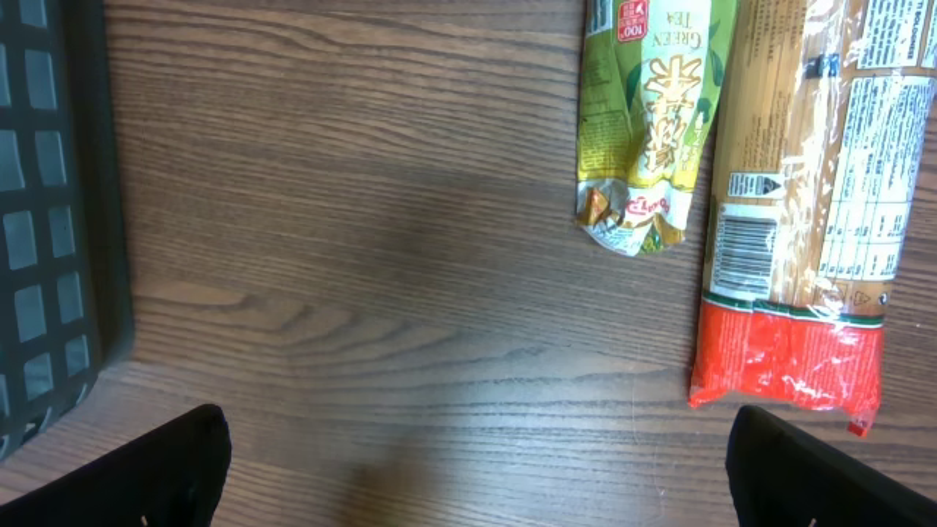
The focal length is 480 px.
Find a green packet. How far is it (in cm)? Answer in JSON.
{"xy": [659, 41], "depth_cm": 18.6}
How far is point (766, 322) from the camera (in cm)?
21.9
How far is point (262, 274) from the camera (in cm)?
29.2
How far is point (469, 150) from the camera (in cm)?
25.6
